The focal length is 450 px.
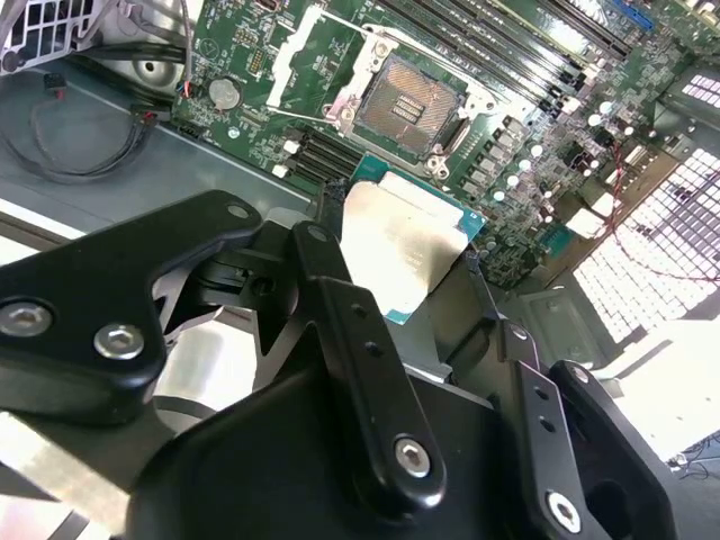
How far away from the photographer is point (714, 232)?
0.807ft

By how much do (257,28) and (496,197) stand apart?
200 millimetres

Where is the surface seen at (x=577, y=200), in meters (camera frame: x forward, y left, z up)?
(0.320, -0.158, 0.048)

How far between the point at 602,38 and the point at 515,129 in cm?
7.1

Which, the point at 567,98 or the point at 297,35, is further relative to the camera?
the point at 567,98

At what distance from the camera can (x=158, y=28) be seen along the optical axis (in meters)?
0.291

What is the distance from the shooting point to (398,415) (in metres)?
0.068

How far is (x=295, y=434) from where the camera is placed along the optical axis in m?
0.065

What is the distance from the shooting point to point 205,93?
0.300 m

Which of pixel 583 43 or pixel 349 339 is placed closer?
pixel 349 339

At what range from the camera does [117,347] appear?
62 millimetres

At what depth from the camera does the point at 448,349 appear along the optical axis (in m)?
0.136

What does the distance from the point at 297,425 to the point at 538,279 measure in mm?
324

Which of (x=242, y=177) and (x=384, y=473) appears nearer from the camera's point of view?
(x=384, y=473)

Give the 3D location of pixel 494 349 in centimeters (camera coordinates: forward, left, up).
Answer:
(11.4, -3.5, -2.1)

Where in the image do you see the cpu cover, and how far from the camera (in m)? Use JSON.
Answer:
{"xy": [295, 47], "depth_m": 0.234}

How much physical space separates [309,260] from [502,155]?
25.2cm

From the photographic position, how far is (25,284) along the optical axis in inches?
2.55
